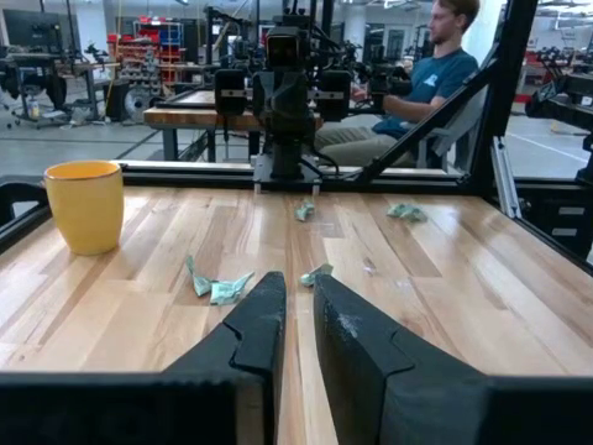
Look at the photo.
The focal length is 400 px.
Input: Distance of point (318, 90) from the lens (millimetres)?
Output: 560
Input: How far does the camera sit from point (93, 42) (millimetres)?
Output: 4442
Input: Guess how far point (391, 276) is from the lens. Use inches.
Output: 18.8
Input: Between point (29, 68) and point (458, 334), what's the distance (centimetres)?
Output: 548.2
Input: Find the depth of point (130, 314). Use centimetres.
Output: 37.6
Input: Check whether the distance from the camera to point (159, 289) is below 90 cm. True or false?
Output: true
